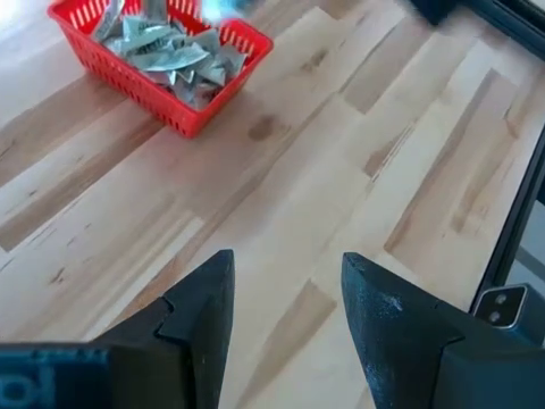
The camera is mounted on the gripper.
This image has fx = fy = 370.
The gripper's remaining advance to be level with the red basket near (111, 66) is 21.8 centimeters.
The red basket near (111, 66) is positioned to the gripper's left.
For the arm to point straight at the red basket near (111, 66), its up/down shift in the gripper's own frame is 6.2 centimeters up.
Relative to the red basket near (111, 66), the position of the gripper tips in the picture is lower.
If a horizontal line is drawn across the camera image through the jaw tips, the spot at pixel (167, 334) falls below it.
